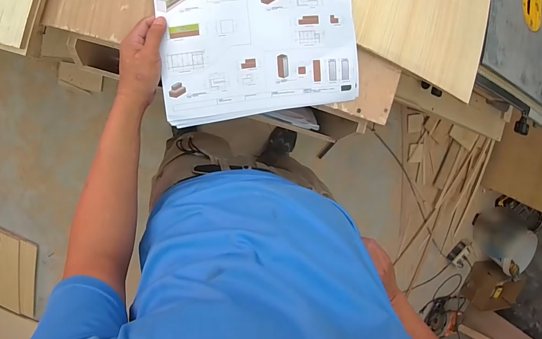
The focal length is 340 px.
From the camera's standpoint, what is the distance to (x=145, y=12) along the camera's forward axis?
435mm

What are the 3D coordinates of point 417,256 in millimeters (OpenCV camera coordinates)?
(864, 522, 1787)

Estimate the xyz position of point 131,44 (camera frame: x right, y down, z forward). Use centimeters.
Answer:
(-18.9, -16.8, 40.6)

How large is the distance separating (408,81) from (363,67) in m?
0.425

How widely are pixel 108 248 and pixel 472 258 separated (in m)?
2.224

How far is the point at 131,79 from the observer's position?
1.320 ft

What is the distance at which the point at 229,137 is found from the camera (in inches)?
56.87

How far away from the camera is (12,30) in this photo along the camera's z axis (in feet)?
1.139

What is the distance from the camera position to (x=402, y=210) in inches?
65.83

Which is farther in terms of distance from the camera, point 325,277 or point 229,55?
point 229,55

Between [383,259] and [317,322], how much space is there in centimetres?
27.8

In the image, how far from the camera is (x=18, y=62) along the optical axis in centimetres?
107.0

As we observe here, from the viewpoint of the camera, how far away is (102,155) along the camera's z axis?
0.399 meters

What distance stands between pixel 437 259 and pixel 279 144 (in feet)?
4.317

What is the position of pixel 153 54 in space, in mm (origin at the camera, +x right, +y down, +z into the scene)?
(-155, -153, 408)

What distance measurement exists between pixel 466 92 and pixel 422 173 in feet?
3.832

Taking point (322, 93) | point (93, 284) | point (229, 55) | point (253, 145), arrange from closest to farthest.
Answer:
point (93, 284)
point (229, 55)
point (322, 93)
point (253, 145)

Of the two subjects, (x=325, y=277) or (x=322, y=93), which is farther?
(x=322, y=93)

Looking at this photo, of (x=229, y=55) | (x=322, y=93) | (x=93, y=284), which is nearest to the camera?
(x=93, y=284)

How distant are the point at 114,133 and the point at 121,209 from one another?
0.333 ft

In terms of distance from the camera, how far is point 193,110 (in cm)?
47.8

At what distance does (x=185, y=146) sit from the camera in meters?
0.614
